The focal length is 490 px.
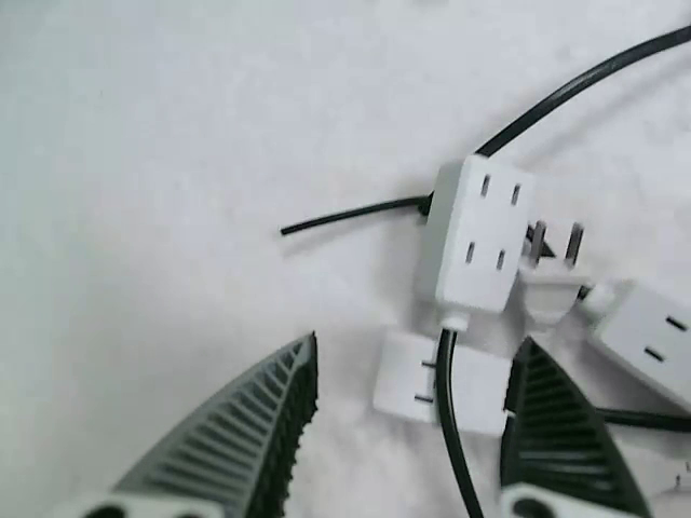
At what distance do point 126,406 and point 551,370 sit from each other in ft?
0.538

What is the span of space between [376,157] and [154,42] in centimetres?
9.5

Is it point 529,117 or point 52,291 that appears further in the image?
point 52,291

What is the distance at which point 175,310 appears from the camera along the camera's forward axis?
19.3cm

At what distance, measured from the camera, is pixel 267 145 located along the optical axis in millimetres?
182

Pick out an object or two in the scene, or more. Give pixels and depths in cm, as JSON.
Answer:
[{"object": "loose plug", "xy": [551, 275], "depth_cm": 15.5}, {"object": "flat white plug", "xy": [416, 378], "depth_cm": 16.3}]

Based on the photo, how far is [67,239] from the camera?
7.85 inches

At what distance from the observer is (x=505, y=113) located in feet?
0.551

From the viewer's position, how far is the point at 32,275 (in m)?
0.203

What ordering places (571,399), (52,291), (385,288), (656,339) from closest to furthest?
(571,399) → (656,339) → (385,288) → (52,291)

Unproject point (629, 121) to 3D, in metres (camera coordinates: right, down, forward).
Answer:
(0.097, -0.043, 0.162)

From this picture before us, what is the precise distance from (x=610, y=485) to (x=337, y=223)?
0.119m

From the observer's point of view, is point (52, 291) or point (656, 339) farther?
point (52, 291)

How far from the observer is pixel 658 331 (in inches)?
5.79

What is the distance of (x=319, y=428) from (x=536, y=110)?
0.448 ft

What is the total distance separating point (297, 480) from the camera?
0.621 ft

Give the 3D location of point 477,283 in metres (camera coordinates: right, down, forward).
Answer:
(0.043, 0.009, 0.150)

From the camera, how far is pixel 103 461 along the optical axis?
20.3 cm
